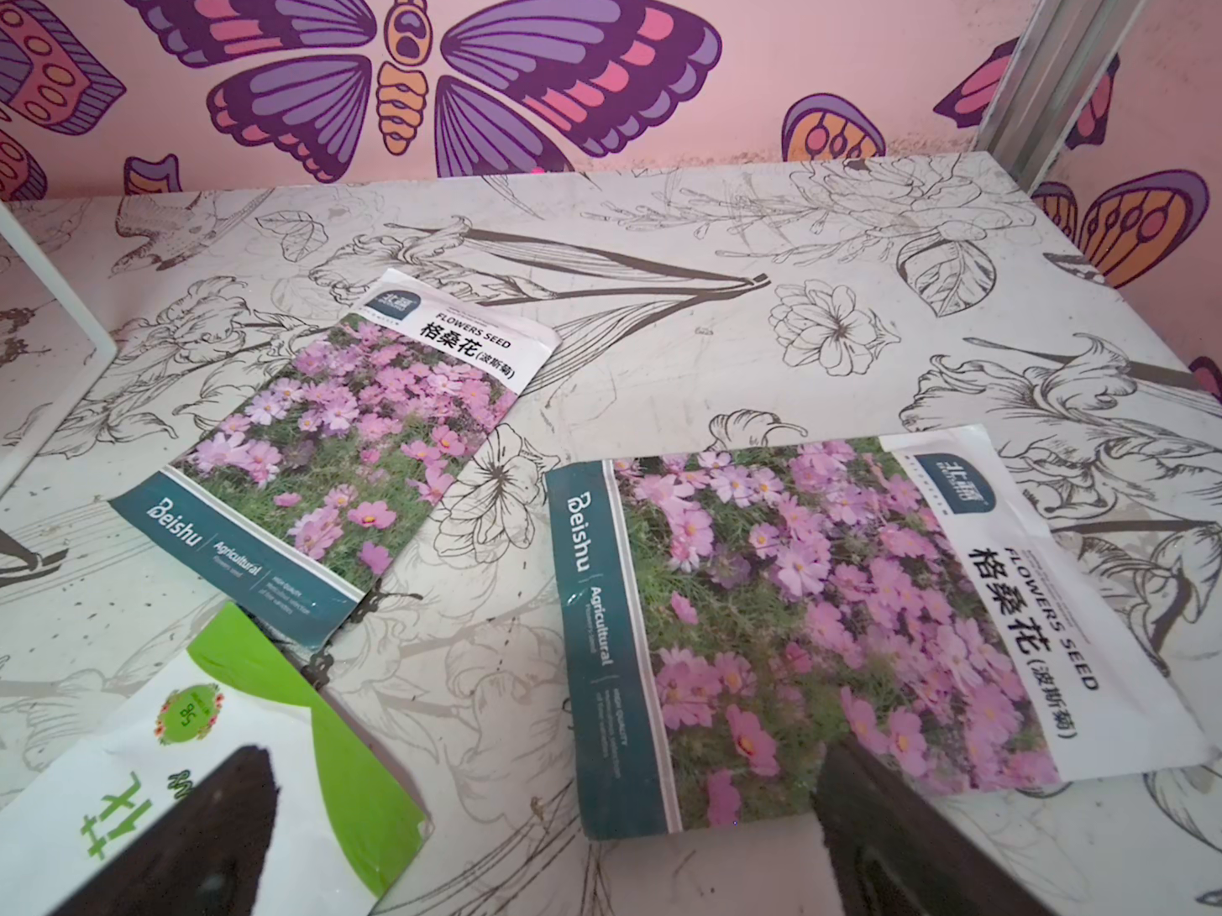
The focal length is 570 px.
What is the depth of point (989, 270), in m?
0.29
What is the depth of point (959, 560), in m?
0.19
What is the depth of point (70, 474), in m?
0.25
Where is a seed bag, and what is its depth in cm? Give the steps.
Location: (801, 596)
Edges: (567, 654), (1096, 590)
Span in the image = √((1096 - 567)² + (654 - 590)²) = 533 px
Actual span ≈ 18.0 cm
Depth = focal length × actual span / span in the image = 570 × 18.0 / 533 = 19.2 cm
